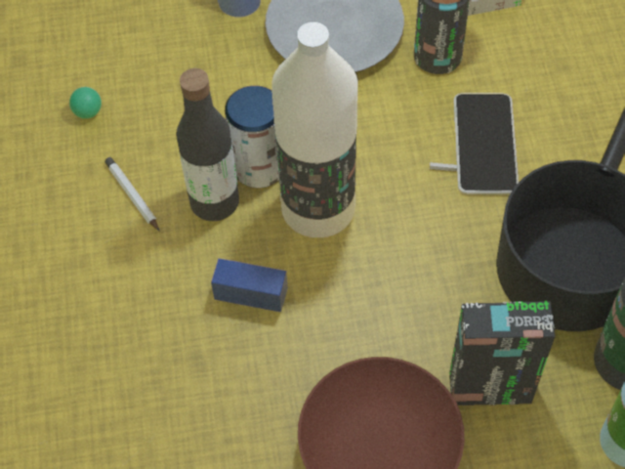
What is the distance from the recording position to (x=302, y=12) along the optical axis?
157.1 cm

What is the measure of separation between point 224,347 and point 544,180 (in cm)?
40.8

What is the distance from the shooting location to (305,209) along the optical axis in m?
1.35

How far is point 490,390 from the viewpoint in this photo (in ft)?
4.10

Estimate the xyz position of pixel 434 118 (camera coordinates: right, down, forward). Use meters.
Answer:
(0.151, -0.144, 1.483)

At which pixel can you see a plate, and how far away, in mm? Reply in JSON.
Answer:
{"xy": [346, 23], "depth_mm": 1560}

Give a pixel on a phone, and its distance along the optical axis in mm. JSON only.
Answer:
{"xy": [485, 144], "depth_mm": 1452}

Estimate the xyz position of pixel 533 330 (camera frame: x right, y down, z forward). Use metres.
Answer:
(0.213, 0.093, 1.147)

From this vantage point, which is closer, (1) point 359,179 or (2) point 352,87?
(2) point 352,87

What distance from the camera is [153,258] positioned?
138.8 cm

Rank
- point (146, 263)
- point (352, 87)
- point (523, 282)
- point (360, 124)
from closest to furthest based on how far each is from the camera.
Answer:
1. point (352, 87)
2. point (523, 282)
3. point (146, 263)
4. point (360, 124)

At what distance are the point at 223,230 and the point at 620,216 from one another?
1.516 feet

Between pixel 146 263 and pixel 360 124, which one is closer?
pixel 146 263

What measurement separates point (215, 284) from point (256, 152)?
0.531 ft

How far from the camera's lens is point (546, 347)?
45.79 inches

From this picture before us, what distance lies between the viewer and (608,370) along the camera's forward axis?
1275 millimetres

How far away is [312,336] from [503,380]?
0.23 meters

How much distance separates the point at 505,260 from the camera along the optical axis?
4.299 feet

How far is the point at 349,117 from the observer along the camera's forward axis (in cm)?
122.6
